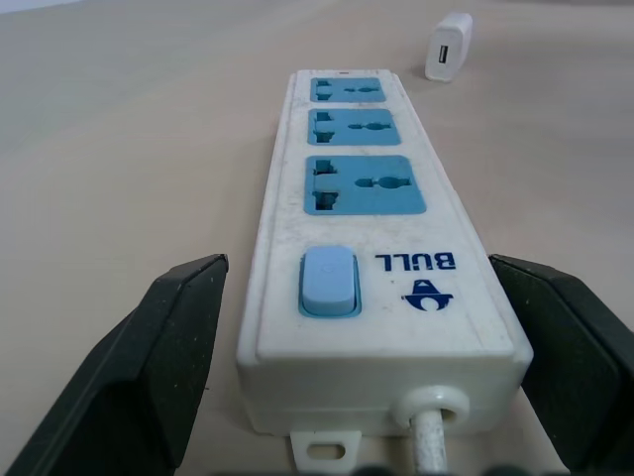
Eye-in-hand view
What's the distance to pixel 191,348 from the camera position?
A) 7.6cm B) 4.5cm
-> A)
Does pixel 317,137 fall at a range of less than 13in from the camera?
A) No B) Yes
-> B)
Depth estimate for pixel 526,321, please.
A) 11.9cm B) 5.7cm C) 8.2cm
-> C)
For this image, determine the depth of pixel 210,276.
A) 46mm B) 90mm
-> B)
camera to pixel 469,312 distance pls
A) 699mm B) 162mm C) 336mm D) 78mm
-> D)
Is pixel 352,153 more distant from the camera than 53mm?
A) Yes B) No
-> A)
